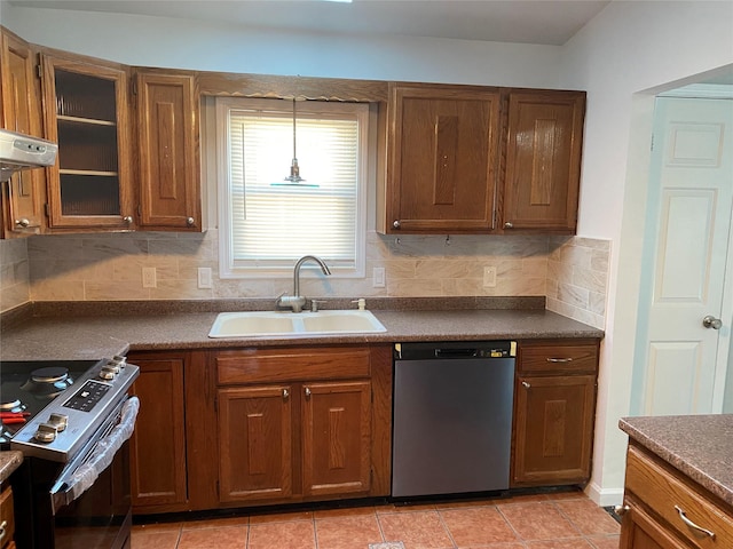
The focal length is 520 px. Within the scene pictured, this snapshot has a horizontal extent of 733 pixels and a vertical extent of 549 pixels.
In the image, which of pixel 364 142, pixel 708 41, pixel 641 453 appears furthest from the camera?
pixel 364 142

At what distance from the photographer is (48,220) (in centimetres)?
223

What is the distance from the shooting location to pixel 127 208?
248cm

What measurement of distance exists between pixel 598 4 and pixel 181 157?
220 centimetres

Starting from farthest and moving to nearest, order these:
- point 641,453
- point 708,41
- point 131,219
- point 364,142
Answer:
point 364,142, point 131,219, point 708,41, point 641,453

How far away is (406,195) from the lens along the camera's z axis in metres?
2.69

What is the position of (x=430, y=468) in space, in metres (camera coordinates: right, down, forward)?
(0.32, 0.97, 2.58)

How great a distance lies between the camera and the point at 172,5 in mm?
2551

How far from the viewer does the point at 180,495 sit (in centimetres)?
240

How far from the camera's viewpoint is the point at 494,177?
275 centimetres

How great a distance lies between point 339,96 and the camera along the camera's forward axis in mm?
2650

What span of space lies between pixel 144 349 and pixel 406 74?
6.51ft

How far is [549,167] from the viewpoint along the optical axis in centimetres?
279

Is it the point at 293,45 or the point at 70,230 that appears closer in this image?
the point at 70,230

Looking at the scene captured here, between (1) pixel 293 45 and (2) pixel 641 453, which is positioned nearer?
(2) pixel 641 453

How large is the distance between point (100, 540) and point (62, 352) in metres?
0.76

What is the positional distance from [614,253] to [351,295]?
1427 millimetres

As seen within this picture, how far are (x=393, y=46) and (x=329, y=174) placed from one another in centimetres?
79

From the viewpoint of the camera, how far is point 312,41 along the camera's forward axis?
9.18ft

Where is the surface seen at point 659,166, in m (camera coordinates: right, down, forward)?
(1.48, -0.55, 2.61)

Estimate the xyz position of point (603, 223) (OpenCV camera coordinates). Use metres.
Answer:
(1.21, -0.26, 2.63)

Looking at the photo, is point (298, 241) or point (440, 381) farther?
point (298, 241)

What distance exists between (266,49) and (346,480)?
2.28 meters
